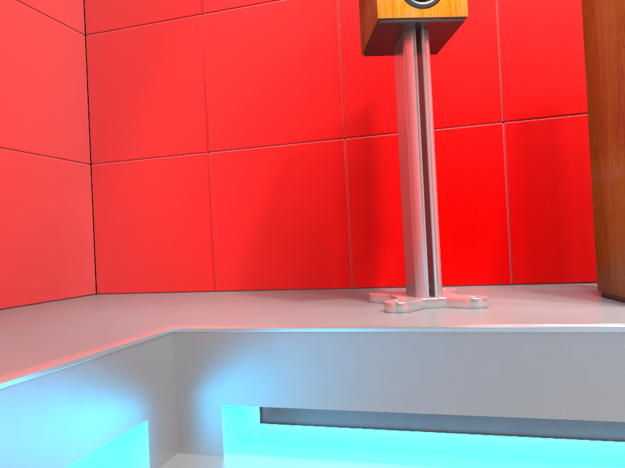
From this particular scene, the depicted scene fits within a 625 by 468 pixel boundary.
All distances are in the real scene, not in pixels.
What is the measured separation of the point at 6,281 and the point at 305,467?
1194mm

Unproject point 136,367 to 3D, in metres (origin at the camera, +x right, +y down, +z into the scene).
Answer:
(-0.31, 0.24, 0.97)

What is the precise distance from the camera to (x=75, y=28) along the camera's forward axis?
6.69 ft

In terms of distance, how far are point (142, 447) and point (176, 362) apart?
0.55 ft

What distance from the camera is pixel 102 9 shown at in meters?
2.07

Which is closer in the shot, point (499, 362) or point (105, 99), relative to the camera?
point (499, 362)

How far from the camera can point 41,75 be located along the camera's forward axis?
186 cm

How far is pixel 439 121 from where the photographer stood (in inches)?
67.5

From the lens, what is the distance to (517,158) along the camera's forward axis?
1.65 metres

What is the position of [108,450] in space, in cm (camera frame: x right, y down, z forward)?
(-38, 41, 102)

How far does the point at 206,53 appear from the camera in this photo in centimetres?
194

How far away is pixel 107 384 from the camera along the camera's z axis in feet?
2.92

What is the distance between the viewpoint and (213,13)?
6.35 feet

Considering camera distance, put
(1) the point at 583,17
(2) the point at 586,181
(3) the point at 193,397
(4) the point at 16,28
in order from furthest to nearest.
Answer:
(4) the point at 16,28 > (2) the point at 586,181 > (1) the point at 583,17 > (3) the point at 193,397

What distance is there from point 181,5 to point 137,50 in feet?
0.78

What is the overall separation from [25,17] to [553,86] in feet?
5.62

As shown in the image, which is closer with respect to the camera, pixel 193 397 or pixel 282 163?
pixel 193 397

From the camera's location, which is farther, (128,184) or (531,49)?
(128,184)

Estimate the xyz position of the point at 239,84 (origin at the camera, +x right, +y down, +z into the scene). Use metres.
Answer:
(-0.26, -0.53, 1.91)

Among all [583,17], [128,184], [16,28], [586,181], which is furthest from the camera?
[128,184]

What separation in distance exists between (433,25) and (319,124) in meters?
0.66

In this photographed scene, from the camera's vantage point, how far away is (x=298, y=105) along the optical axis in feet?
6.05

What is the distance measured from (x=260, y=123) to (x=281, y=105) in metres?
0.10
